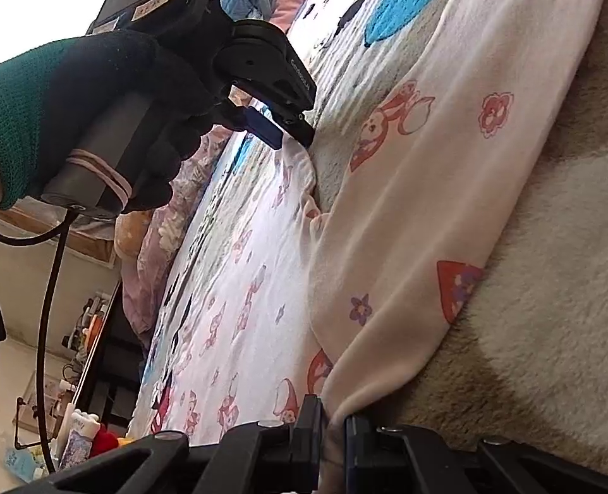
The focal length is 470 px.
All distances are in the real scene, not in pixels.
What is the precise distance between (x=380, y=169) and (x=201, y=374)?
22.5cm

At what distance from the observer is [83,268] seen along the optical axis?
82.69 inches

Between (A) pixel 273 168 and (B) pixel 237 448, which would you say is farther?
(A) pixel 273 168

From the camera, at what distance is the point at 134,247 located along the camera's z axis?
5.253 feet

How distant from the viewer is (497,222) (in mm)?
106

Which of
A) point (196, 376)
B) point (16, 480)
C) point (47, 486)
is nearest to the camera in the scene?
point (47, 486)

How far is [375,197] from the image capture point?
0.170 metres

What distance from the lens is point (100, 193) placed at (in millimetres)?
202

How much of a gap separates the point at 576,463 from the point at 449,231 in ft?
0.217

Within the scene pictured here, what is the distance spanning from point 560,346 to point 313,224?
160mm

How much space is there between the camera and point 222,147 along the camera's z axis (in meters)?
1.322

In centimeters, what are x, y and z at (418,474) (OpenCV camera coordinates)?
(1.9, 3.8, 7.0)

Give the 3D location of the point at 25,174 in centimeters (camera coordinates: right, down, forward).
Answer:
(-12.4, -3.5, 18.2)

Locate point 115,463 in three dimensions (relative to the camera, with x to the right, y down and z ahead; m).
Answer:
(-0.035, 0.038, 0.074)

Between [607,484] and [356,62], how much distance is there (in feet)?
0.940

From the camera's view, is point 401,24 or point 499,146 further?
point 401,24

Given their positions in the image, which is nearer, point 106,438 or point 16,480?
point 106,438

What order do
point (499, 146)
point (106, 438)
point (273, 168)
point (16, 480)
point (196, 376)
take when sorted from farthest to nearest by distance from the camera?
point (16, 480) → point (106, 438) → point (273, 168) → point (196, 376) → point (499, 146)

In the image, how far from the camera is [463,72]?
141mm

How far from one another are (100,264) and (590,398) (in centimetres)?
227.0

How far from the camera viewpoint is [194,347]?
42.1cm

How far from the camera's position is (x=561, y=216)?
8.6 cm

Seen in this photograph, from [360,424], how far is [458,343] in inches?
1.17
